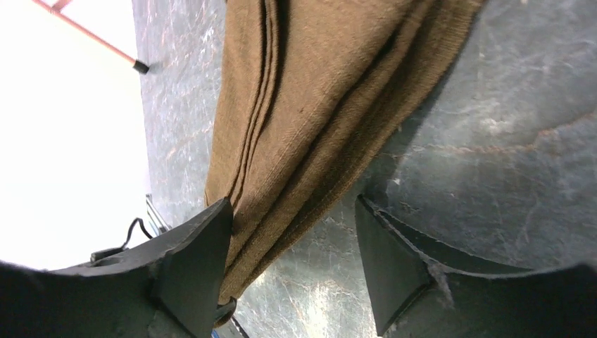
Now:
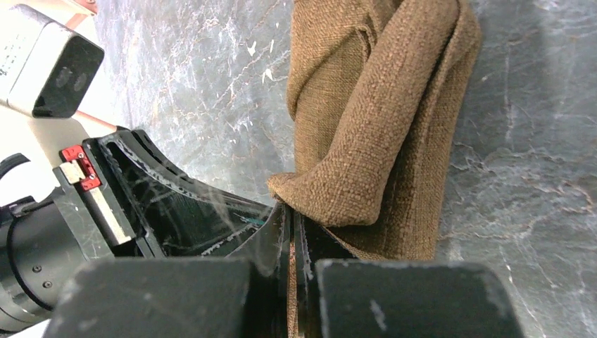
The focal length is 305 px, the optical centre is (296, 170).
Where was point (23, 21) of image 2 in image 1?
out of view
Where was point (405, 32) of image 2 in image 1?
out of view
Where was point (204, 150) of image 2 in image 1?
[188, 65]
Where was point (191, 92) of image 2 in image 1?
[182, 17]
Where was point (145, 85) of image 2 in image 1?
[157, 21]
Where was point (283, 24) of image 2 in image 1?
out of view
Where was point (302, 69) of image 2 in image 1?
out of view
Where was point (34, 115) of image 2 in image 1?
out of view
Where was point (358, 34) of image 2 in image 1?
out of view
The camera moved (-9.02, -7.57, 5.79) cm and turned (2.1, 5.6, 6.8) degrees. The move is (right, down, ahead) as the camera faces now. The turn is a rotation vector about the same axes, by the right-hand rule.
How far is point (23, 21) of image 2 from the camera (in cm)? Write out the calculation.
Match in image 1: out of view, so can't triangulate
Depth by eye ≈ 13.0 cm
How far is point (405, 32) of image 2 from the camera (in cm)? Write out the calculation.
Match in image 1: out of view, so can't triangulate
Depth by eye ≈ 10.7 cm
